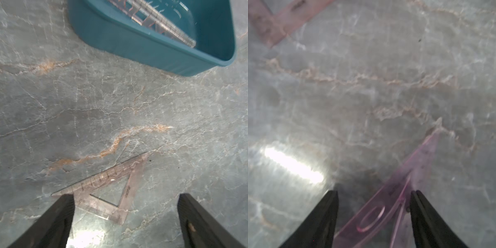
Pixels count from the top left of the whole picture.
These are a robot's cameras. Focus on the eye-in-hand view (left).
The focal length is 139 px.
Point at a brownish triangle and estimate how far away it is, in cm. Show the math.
Position in the image: (102, 179)
Endpoints: (99, 172), (123, 224)
Size in pixels = sqrt((123 - 99)**2 + (224 - 172)**2) = 57 px
Real size ~ 6.4 cm
Depth = focal length * real size / size in pixels = 139 * 6.4 / 57 = 15.6 cm
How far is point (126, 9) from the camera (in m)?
0.21
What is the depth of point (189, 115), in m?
0.24
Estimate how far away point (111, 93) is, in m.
0.18
